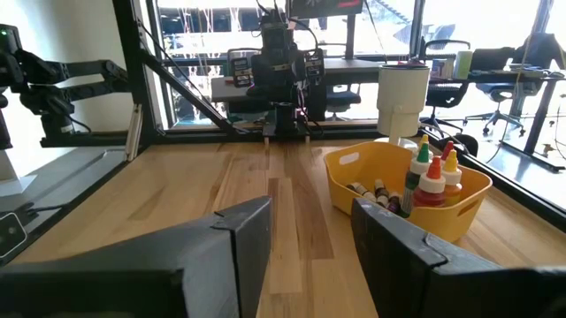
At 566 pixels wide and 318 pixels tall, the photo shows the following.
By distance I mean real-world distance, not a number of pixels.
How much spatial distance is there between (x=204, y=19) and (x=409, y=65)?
3255 mm

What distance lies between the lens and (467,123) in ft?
11.28

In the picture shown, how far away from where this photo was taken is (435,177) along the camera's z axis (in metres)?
0.33

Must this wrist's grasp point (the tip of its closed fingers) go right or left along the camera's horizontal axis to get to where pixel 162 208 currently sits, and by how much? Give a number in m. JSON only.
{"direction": "left", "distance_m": 0.214}

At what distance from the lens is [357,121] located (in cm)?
86.5

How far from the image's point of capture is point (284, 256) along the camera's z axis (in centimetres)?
35.5

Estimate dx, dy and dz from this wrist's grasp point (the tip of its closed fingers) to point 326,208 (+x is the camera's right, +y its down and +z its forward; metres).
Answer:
(0.050, 0.059, 0.344)

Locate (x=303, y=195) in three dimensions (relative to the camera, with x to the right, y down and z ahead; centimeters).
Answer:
(2.7, 6.1, 49.3)

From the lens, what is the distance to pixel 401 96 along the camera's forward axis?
60.4 centimetres

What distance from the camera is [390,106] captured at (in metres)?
0.62

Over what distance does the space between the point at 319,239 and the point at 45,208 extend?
0.42 meters

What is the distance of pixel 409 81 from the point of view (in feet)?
1.94

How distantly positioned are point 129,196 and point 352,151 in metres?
0.39

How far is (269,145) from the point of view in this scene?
0.73m

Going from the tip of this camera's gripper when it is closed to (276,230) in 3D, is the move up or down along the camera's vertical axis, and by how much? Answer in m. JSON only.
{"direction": "down", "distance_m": 0.081}

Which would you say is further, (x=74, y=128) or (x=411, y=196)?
(x=74, y=128)

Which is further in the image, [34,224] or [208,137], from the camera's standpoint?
[208,137]

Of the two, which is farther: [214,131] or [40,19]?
[40,19]

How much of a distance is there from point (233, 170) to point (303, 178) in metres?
0.15

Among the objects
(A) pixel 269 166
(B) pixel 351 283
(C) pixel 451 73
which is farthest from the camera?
(C) pixel 451 73

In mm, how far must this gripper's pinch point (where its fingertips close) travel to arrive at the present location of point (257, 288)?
38

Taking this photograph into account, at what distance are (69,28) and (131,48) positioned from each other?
9.216 ft

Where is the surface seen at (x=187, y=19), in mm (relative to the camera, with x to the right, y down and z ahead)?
(-1177, -1630, 3303)

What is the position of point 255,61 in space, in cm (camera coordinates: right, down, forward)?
(-6.4, -19.1, 55.4)

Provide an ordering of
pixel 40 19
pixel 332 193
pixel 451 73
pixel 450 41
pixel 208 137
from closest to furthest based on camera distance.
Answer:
1. pixel 332 193
2. pixel 208 137
3. pixel 451 73
4. pixel 40 19
5. pixel 450 41

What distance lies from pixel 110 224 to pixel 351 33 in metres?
1.47

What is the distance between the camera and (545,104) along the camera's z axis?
265.0 cm
